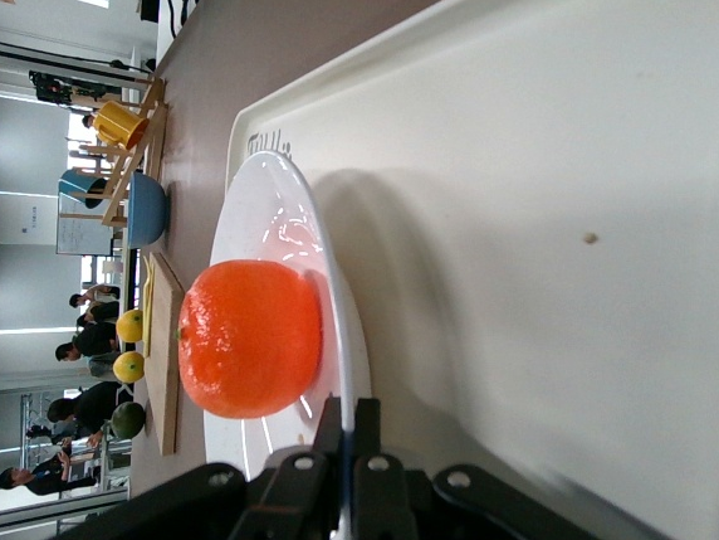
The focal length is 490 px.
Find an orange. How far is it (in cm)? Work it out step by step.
Position in the image: (249, 324)
Endpoints: (250, 261), (250, 417)
Size in the image = 417 - 261 = 156 px
Physical size ≈ 6.4 cm
Depth = focal length · physical size / size in the image = 490 · 6.4 / 156 = 20.1 cm
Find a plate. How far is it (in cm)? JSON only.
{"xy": [268, 220], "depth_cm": 25.4}
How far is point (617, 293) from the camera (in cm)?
10.3
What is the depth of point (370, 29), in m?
0.215
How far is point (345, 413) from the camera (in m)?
0.132
